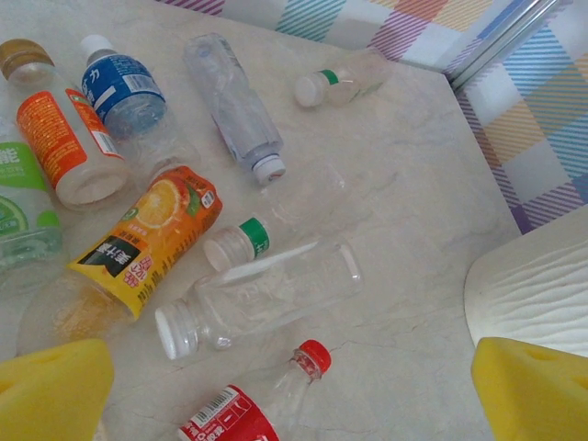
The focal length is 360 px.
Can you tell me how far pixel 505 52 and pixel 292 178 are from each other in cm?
58.3

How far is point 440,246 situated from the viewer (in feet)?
1.629

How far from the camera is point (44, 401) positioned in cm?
7.0

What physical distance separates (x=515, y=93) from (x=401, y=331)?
543 mm

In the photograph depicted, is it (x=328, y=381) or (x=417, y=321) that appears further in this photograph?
(x=417, y=321)

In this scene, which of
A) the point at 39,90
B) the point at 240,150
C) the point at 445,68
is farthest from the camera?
the point at 445,68

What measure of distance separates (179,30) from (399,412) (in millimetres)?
513

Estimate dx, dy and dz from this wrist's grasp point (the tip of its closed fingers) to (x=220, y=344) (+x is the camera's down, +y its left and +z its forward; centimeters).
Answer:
(4.9, 4.7, 15.1)

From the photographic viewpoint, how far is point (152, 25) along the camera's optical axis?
1.446 ft

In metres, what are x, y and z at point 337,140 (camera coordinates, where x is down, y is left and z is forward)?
(-0.113, -0.067, 0.498)

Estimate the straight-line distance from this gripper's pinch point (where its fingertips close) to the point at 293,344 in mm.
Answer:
266

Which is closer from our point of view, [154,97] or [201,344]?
[201,344]

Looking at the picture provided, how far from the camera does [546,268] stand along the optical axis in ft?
1.230

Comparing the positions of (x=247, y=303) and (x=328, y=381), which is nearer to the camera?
(x=247, y=303)

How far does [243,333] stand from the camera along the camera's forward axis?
0.244 m

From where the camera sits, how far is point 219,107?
0.386m

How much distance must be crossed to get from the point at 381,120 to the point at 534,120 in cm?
31.2

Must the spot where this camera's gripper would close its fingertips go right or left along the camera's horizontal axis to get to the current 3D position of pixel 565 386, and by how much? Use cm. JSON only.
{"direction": "right", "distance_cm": 4.9}

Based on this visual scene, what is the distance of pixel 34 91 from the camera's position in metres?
0.290

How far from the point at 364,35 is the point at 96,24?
410 mm

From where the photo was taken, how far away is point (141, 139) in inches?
12.73

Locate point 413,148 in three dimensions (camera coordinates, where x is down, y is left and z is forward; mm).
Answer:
(-116, -198, 569)

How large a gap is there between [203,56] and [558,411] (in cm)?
41.8

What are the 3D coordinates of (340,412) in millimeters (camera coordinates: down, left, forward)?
(179, -48, 336)

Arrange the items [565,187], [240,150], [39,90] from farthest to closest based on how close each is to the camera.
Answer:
[565,187]
[240,150]
[39,90]

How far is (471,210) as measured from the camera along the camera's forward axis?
565 mm

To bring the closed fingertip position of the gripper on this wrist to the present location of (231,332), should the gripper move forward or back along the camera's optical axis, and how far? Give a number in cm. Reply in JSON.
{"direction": "forward", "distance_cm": 15.0}
